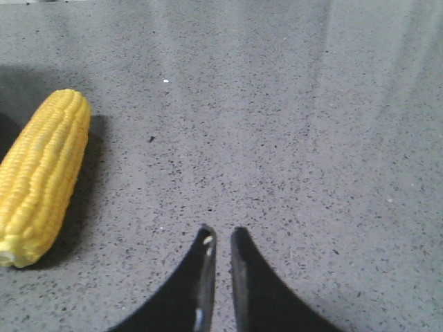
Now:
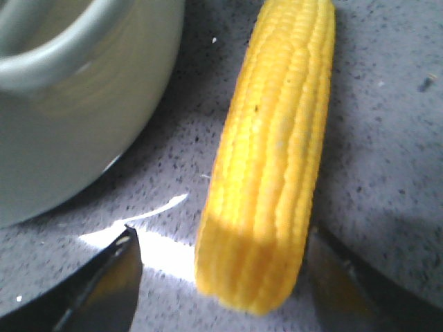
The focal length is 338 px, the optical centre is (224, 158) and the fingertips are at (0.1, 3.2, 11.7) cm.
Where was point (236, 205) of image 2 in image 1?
[2, 178]
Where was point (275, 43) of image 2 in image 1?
[43, 110]
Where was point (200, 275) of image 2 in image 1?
out of view
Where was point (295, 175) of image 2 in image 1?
[48, 160]
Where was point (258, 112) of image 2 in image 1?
[27, 135]
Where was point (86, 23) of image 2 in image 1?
out of view
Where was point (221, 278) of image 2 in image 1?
out of view
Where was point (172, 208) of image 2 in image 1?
out of view
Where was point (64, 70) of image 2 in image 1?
out of view
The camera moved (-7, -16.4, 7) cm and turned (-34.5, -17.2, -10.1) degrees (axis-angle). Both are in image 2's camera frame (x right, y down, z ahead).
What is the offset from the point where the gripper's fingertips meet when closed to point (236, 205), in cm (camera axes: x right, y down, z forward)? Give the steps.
Match in image 1: (2, 178)
Lens distortion: small
Without the rotation = (2, 178) rotated by (34.5, 17.2, 10.1) degrees = (121, -68)
Parallax in y = -68 − 205 = -273 px
Pixels from centre = -68 − 158 = -226 px
Depth = (focal length × move down − pixels from centre × move ahead) ÷ parallax = (338 × (-16.4) − (-226) × 7) ÷ (-273) = (-5543.2 − (-1582)) ÷ (-273) = -3961.2 ÷ (-273) = 14.5 cm
Right of the camera = (x − centre x) × depth ÷ focal length = (236 − 224) × 14.5 ÷ 338 = 0.5 cm
Down from the camera = (y − centre y) × depth ÷ focal length = (205 − 158) × 14.5 ÷ 338 = 2.0 cm
From the fingertips = (right, down, depth) − fingertips = (0.5, 2.0, 14.5) − (0.1, 3.2, 11.7) = (0.4, -1.2, 2.8) cm
Between the fingers? no
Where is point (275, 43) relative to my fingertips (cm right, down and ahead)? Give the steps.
Match in image 1: (43, 110)
Lens distortion: small
Without the rotation = (43, 110) rotated by (34.5, 17.2, 10.1) degrees = (156, -162)
Parallax in y = -162 − 43 = -205 px
Pixels from centre = -162 − 158 = -320 px
Depth = (focal length × move down − pixels from centre × move ahead) ÷ parallax = (338 × (-16.4) − (-320) × 7) ÷ (-205) = (-5543.2 − (-2240)) ÷ (-205) = -3303.2 ÷ (-205) = 16.1 cm
Right of the camera = (x − centre x) × depth ÷ focal length = (275 − 224) × 16.1 ÷ 338 = 2.4 cm
Down from the camera = (y − centre y) × depth ÷ focal length = (43 − 158) × 16.1 ÷ 338 = -5.5 cm
From the fingertips = (right, down, depth) − fingertips = (2.4, -5.5, 16.1) − (0.1, 3.2, 11.7) = (2.3, -8.7, 4.4) cm
Between the fingers? no
